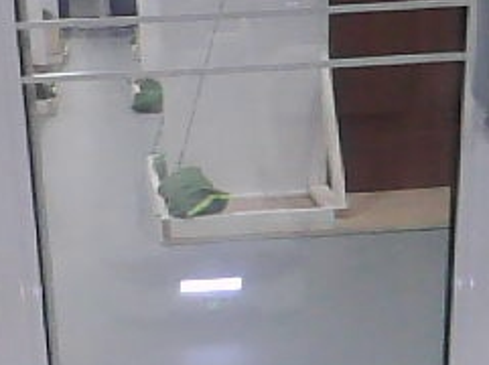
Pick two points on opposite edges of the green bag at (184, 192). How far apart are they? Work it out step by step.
Actual size ≈ 7.0 cm
Edge pixels: (162, 196), (214, 187)
Size in pixels = √((214 − 162)² + (196 − 187)²) = 53 px
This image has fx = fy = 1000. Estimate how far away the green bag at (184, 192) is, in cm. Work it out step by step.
Distance = focal length × actual size / size in pixels = 1000 × 7.0 / 53 = 132.1 cm
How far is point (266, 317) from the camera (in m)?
1.394
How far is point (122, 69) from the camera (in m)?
1.276
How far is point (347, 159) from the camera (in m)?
1.327
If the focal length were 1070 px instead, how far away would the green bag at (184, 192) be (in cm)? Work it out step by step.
Distance = focal length × actual size / size in pixels = 1070 × 7.0 / 53 = 141.3 cm
